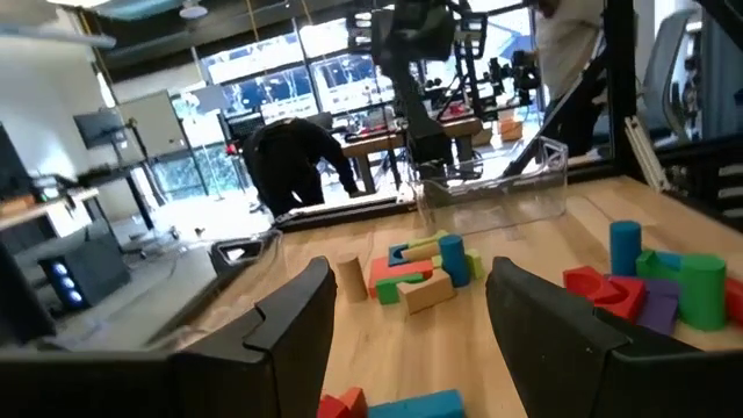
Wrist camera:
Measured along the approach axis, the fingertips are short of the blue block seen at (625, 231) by 10.4 inches.
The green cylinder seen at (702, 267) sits 12.0 inches from the camera.
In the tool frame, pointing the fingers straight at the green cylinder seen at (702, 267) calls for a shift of 10.2 inches to the right and 3.6 inches down.
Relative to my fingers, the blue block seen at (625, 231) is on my right.
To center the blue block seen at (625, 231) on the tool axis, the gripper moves 9.9 inches to the right and 3.8 inches down.
